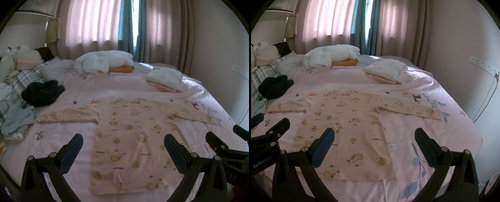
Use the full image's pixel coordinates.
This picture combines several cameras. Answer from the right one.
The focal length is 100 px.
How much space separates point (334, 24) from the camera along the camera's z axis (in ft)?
3.29

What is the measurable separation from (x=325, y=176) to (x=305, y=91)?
0.56m

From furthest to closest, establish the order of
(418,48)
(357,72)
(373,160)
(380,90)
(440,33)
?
(418,48) → (440,33) → (357,72) → (380,90) → (373,160)

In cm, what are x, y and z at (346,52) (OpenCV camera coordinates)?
(-27.5, -45.7, 78.0)

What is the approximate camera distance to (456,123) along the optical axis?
0.41m

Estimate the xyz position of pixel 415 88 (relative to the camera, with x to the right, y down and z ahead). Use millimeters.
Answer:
(292, -100, 675)

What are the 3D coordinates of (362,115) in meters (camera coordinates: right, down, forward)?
(-0.058, 0.060, 0.428)

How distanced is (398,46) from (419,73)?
2.475 feet

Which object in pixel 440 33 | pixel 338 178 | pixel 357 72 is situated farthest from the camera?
pixel 440 33

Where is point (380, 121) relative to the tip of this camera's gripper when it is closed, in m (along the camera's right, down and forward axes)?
(0.018, 0.049, 0.270)

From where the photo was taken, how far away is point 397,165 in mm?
249

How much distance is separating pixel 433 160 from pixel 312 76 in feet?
2.94

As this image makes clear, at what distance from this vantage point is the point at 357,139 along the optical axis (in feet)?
1.02

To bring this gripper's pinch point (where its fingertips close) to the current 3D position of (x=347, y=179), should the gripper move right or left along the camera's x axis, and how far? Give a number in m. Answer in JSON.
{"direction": "left", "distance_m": 0.081}

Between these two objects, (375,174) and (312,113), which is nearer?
(375,174)

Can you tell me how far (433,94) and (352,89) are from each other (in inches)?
22.92

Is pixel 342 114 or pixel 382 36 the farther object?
pixel 382 36

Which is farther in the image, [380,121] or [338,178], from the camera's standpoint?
[380,121]

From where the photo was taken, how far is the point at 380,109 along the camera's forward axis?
469 millimetres

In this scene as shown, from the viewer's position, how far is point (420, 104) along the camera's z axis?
52.5 centimetres

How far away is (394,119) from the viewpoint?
415 mm

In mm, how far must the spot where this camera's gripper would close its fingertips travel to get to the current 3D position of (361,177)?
196

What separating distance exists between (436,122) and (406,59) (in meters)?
1.27

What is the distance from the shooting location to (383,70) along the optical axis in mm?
660

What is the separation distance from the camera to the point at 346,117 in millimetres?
395

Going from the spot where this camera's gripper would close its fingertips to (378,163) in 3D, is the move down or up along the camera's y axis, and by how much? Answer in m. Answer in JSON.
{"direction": "down", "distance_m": 0.151}

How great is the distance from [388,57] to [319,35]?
1.16 metres
